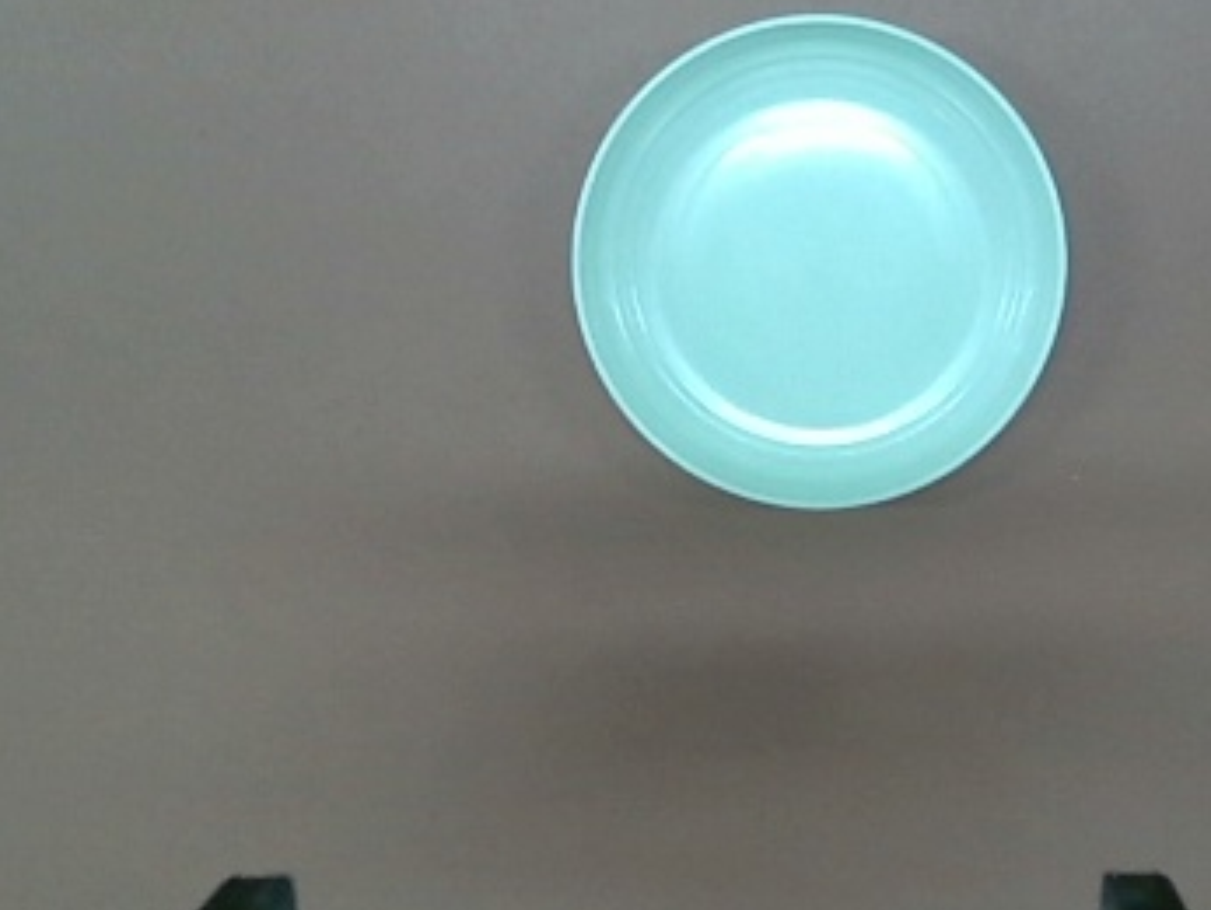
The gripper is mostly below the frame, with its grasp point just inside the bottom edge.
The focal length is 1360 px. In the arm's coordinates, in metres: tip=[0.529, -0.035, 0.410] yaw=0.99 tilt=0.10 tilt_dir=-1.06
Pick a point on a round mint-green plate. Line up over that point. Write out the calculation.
Round mint-green plate: pixel (820, 218)
Where the gripper would land: (810, 361)
Error right in the picture: about 0.005 m
Error up in the picture: about 0.060 m
Picture right, in the arm's axes = (cos(yaw), sin(yaw)) = (cos(0.99), sin(0.99)) = (0.549, 0.836)
Picture up, in the arm's axes = (-sin(yaw), cos(yaw)) = (-0.836, 0.549)
Move = error right * picture right + error up * picture up = 0.005 * (0.549, 0.836) + 0.060 * (-0.836, 0.549) = (-0.047, 0.037) m
Target = tip + move = (0.529, -0.035) + (-0.047, 0.037) = (0.482, 0.002) m
Distance to move = sqrt((-0.047)^2 + 0.037^2) = 0.060 m
Lined up already (within 0.02 m)? 0.060 >= 0.02, so no
